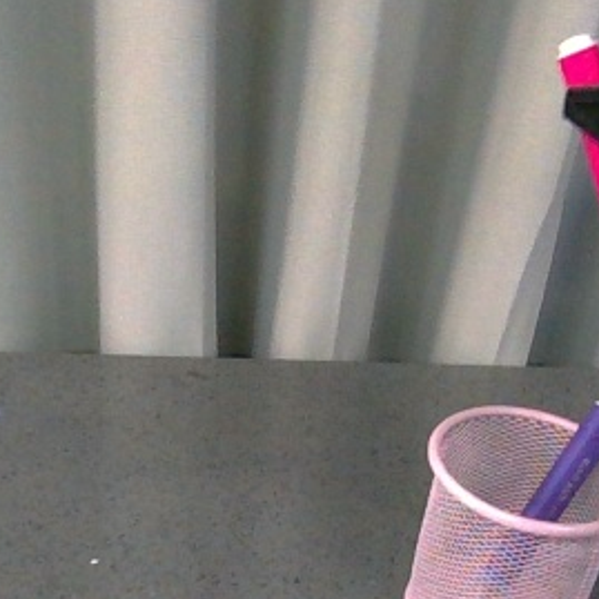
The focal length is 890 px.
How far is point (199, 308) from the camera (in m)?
0.65
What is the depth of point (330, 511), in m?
0.51
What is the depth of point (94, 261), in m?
0.67
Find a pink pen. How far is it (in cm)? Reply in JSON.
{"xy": [582, 59], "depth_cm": 31.3}
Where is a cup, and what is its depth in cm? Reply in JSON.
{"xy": [502, 582], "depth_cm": 37.5}
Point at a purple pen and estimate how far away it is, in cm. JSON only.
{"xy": [595, 433], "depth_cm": 38.4}
